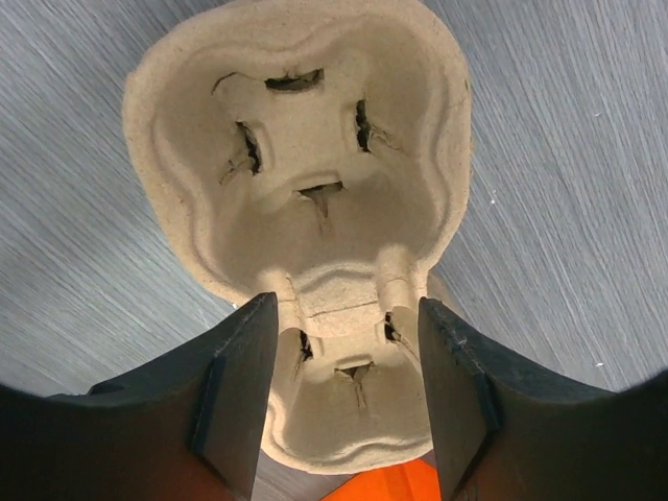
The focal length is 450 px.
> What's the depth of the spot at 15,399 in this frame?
I'd estimate 39mm.
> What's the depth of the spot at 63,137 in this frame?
I'd estimate 209mm.
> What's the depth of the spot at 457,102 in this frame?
I'd estimate 138mm.
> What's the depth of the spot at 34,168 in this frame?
I'd estimate 213mm.
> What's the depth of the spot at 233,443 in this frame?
I'd estimate 94mm.
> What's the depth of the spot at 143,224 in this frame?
I'd estimate 234mm.
